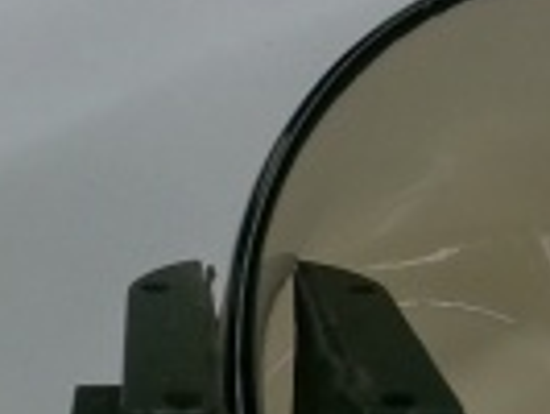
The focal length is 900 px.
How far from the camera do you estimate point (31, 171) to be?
188 millimetres

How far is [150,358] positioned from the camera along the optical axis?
0.08m

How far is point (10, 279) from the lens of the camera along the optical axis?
0.576 feet

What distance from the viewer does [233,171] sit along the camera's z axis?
0.19 meters

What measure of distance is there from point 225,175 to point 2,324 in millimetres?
57

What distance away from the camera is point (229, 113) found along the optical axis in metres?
0.20

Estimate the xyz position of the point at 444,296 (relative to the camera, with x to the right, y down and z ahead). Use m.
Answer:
(0.029, 0.016, 0.159)

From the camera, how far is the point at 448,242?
0.14 m

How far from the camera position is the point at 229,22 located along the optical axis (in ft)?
0.70

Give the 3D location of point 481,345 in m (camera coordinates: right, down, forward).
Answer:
(0.036, 0.025, 0.162)

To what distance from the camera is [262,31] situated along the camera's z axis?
0.21 metres

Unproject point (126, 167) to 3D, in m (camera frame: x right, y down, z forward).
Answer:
(-0.032, -0.008, 0.191)

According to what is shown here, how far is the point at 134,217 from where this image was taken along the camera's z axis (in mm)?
186
